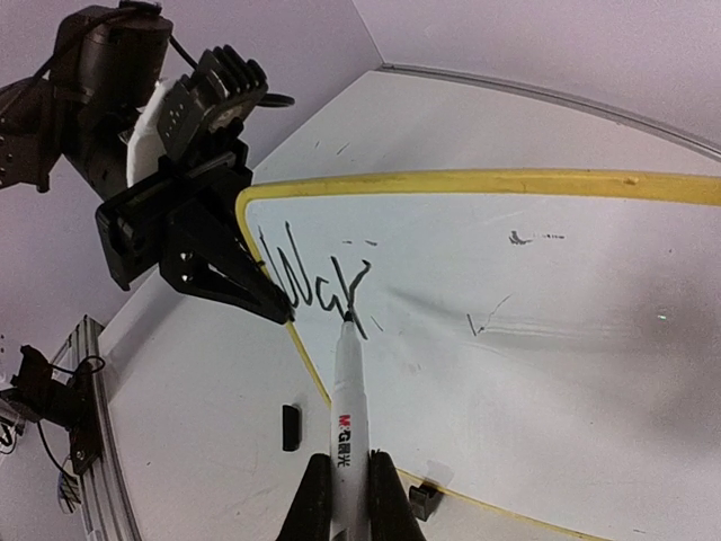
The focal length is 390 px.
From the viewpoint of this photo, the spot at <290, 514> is 67 mm away.
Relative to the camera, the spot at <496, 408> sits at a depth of 153 mm.
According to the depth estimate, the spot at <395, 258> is 139 mm from the camera.
